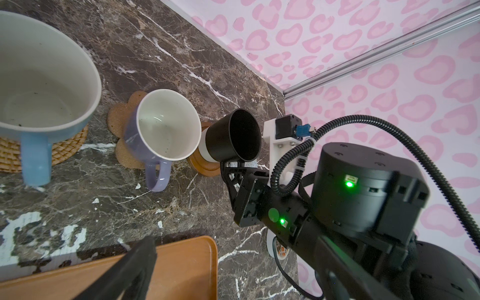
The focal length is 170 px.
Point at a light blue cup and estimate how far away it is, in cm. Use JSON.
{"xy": [39, 85], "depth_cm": 19.6}
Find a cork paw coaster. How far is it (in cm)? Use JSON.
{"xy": [121, 121], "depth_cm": 25.3}
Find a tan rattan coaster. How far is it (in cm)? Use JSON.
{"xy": [66, 150], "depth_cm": 20.7}
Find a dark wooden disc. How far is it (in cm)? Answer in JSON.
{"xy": [204, 166], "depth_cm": 34.3}
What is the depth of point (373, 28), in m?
0.46
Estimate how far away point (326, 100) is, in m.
0.64
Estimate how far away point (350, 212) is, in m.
0.13
